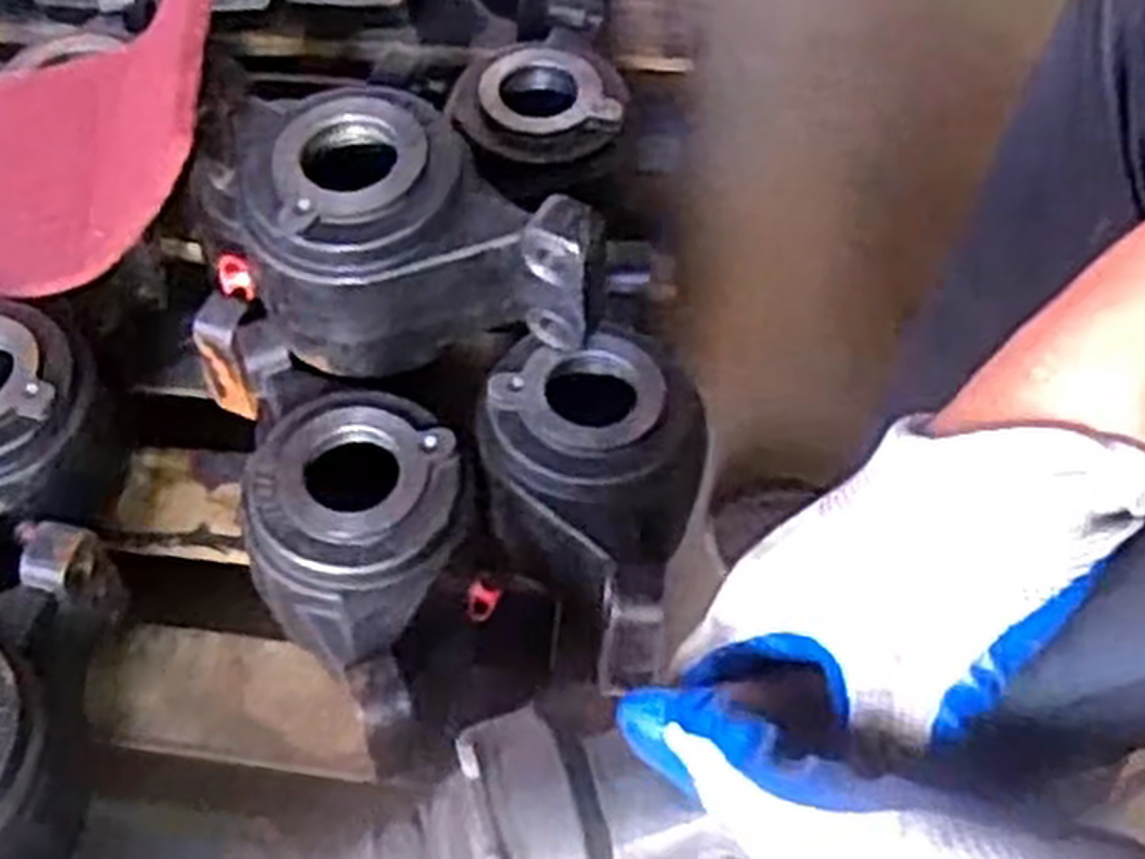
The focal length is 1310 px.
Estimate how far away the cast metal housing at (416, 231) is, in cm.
62.9
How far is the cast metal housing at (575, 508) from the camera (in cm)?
62.8
